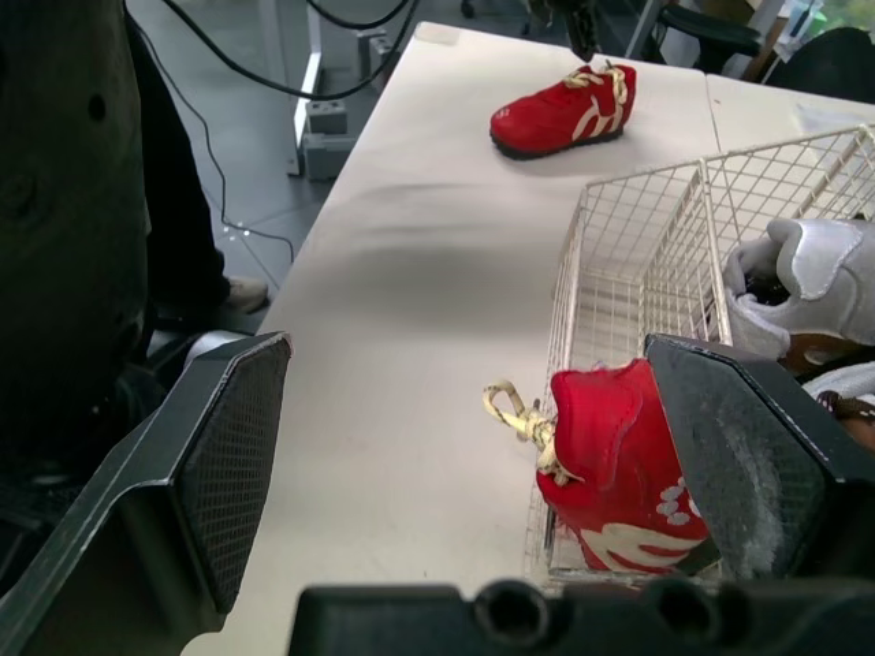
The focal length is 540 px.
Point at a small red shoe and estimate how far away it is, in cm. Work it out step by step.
Pixel: (584, 110)
Endpoints: (491, 129), (634, 94)
Apparent span = √((634 − 491)² + (129 − 94)²) = 147 px
Real span ≈ 15.3 cm
Distance from the camera = focal length × real span / apparent span = 540 × 15.3 / 147 = 56.2 cm
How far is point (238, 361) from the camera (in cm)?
7.8
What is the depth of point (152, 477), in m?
0.058
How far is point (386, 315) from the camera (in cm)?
40.0
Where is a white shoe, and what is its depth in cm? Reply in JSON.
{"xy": [800, 283], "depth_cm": 21.9}
